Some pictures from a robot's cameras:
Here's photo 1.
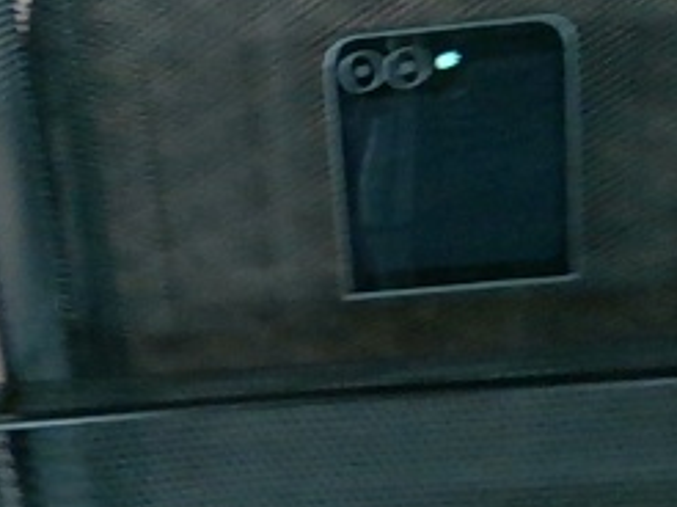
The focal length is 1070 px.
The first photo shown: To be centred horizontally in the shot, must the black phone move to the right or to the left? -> Left.
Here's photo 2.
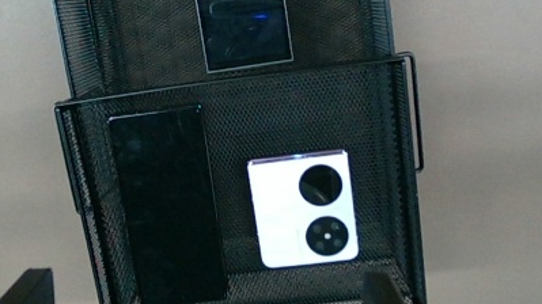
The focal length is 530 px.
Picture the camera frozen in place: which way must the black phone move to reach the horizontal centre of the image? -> Right.
